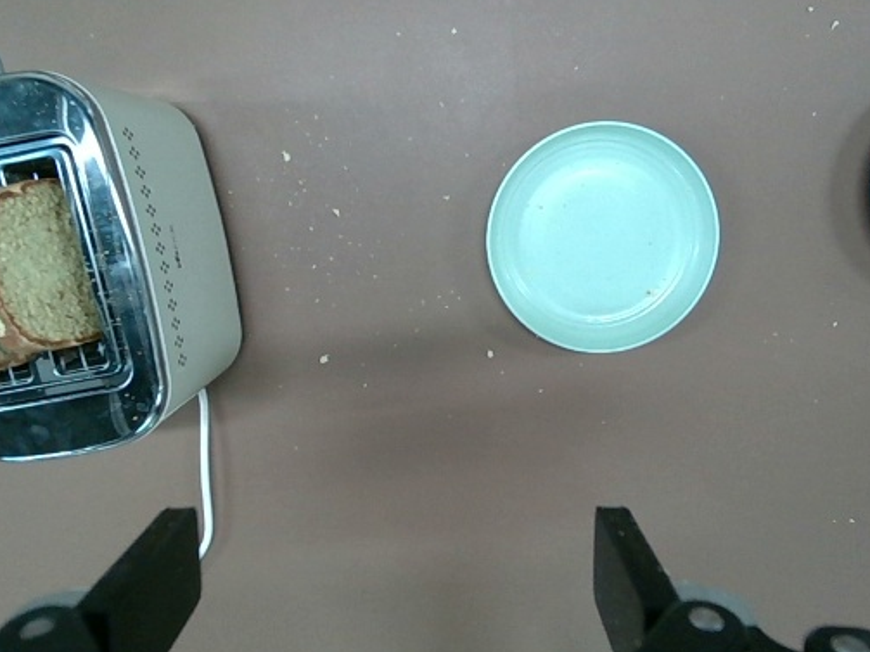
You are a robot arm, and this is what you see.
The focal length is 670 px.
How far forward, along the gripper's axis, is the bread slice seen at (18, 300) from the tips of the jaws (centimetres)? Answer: 23.1 centimetres
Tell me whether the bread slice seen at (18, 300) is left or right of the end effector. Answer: left
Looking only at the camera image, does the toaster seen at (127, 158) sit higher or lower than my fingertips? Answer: higher
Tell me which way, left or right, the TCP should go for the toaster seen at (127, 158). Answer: left
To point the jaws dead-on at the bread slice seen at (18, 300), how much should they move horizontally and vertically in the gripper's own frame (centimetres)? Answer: left by 24.0 centimetres; up by 2.3 centimetres
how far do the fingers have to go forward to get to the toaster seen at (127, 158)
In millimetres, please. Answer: 281 millimetres
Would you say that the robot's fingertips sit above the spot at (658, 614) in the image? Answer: yes
